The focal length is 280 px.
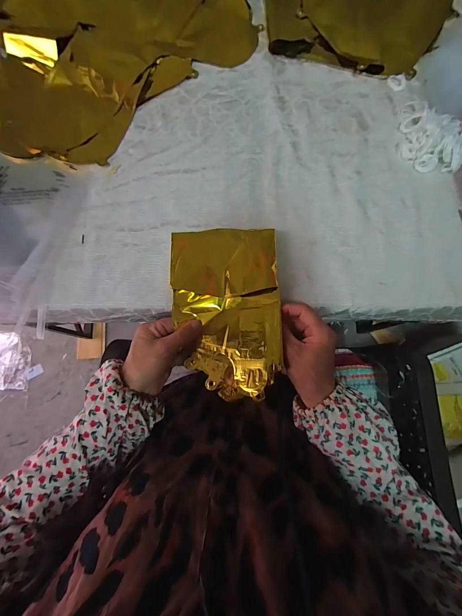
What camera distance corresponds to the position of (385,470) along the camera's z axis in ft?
0.983

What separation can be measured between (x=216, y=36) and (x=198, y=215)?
1.086ft

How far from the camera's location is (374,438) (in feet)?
1.017

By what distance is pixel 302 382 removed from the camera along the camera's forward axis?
1.062ft

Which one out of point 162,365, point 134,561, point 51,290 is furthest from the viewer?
point 51,290

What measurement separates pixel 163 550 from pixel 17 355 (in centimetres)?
114.5

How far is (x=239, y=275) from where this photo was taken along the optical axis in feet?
1.174

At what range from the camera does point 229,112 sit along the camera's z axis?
1.480 ft

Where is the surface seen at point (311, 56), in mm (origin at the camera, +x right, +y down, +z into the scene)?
(133, -412, 465)

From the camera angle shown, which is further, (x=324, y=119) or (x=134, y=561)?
(x=324, y=119)

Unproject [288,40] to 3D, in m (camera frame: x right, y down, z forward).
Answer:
(0.094, -0.432, 0.458)

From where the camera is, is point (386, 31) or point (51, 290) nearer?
point (51, 290)

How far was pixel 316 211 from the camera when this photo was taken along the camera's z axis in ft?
1.320

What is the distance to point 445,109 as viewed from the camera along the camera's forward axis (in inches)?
17.28

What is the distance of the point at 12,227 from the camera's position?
394mm

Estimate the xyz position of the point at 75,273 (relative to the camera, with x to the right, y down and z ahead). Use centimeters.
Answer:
(-20.6, -4.5, 37.5)

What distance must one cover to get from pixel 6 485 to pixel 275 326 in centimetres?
33.7

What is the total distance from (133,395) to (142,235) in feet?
0.706

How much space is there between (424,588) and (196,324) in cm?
32.9

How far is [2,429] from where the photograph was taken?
1027 mm

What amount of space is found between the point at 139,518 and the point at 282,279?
0.289m

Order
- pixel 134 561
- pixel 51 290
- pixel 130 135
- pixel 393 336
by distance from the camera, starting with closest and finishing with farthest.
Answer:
pixel 134 561
pixel 51 290
pixel 130 135
pixel 393 336

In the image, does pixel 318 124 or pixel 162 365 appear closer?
pixel 162 365
